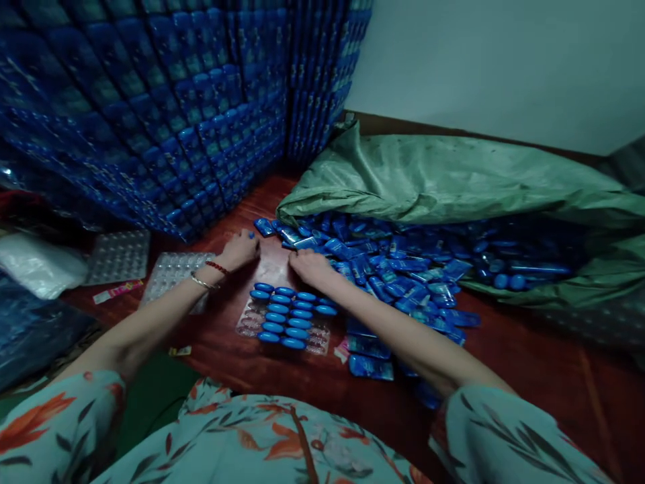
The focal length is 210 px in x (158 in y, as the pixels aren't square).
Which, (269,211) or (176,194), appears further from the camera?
(269,211)

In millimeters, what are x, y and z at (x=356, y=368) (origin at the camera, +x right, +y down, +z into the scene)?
(52, 277, 374)

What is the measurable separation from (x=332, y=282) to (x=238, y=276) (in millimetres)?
214

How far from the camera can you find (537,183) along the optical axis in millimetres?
509

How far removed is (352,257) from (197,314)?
0.360 meters

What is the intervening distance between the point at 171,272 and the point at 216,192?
25.4cm

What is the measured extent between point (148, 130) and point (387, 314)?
47.7cm

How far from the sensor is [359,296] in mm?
354

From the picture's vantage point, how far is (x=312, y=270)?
39.9cm

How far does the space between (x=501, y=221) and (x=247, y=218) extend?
0.585m

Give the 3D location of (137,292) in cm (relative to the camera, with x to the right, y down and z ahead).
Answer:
(-38.8, 14.3, 37.4)

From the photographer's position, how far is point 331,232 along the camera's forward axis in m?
0.514

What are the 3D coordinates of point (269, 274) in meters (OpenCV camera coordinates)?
(-0.122, 0.098, 0.468)

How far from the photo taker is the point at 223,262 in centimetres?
35.7

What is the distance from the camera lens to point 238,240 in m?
0.423

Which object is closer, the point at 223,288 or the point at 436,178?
the point at 223,288

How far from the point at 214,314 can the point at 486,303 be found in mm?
589

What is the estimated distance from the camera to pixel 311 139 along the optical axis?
2.054 ft

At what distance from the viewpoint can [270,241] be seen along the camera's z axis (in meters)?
0.525

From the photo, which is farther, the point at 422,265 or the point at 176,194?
the point at 422,265

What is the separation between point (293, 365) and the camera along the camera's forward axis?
1.204 feet
